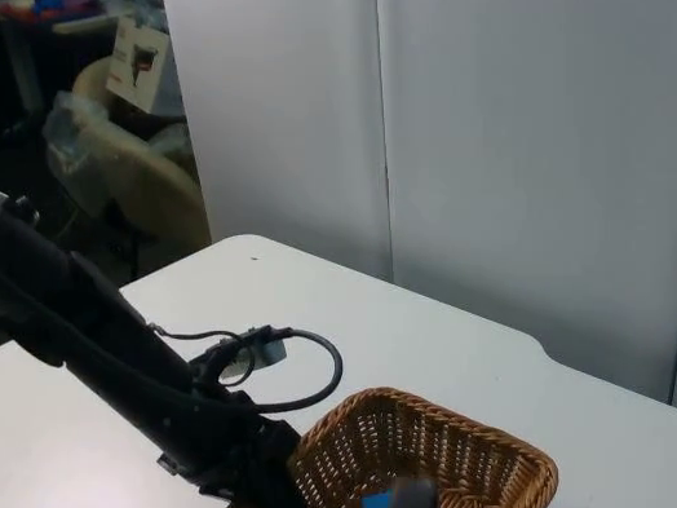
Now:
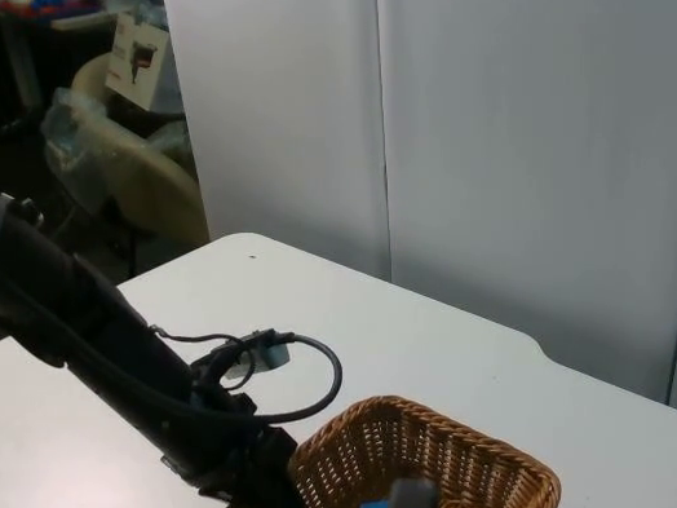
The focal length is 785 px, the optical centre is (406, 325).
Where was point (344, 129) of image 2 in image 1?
[342, 127]
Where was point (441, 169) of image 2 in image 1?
[438, 165]
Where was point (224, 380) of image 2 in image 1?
[222, 378]
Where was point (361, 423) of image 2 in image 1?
[356, 416]
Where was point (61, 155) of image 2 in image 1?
[63, 158]
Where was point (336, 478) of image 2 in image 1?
[334, 472]
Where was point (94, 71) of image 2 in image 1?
[95, 74]
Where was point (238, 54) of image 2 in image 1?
[236, 54]
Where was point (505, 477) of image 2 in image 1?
[502, 464]
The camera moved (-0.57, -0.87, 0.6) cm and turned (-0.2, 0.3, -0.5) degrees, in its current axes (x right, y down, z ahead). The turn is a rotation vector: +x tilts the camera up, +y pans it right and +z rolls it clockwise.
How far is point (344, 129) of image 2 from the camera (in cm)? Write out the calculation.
Same point in image 1: (342, 127)
Lens distortion: small
With the camera's turn undone = (342, 127) rotated by (0.2, -0.3, 0.5) degrees = (340, 123)
Shift in y = 123 - 129 = -6 px, too small to triangulate
Depth by eye: about 102.3 cm
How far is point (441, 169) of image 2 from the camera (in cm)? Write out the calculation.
Same point in image 1: (438, 165)
Lens distortion: small
With the camera's turn undone = (438, 165) rotated by (0.2, -0.3, 0.5) degrees = (435, 162)
Shift in y = 162 - 169 = -7 px, too small to triangulate
Depth by eye: about 94.7 cm
